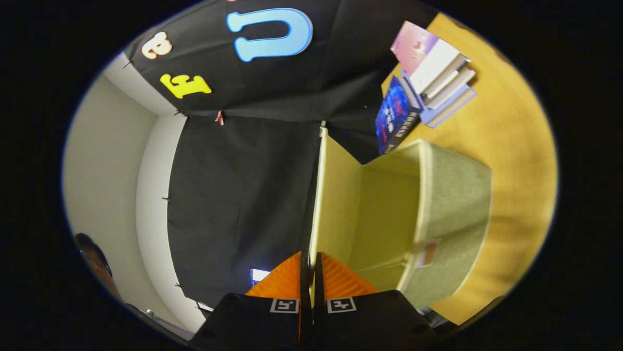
Operator: Find the depth of the storage box at (443, 217).
a: 10.8 inches
b: 2.4 inches
c: 5.1 inches
d: 23.0 inches
Robot: c
Operator: Compute the depth of the spot at pixel (209, 242) in camera coordinates.
a: 34.1 inches
b: 21.1 inches
c: 8.1 inches
d: 13.1 inches
Robot: a
Operator: How much distance lies between the storage box at (443, 217) and the spot at pixel (407, 99), point to point?
a: 24.1 inches
b: 12.9 inches
Robot: b
Operator: Which has more distance from the camera: the spot at pixel (345, 276) or the spot at pixel (407, 99)?
a: the spot at pixel (407, 99)
b: the spot at pixel (345, 276)
Robot: a
Operator: Tell me the distance from the viewpoint to the spot at pixel (205, 117).
a: 8.9 inches
b: 40.5 inches
c: 19.0 inches
Robot: b
Operator: Depth of the spot at pixel (265, 155) from the viewer?
a: 37.5 inches
b: 66.5 inches
Robot: a
Operator: For this image, is the camera closer to the spot at pixel (271, 110) or not, when compared with the spot at pixel (341, 268)?
a: No
b: Yes
Robot: a
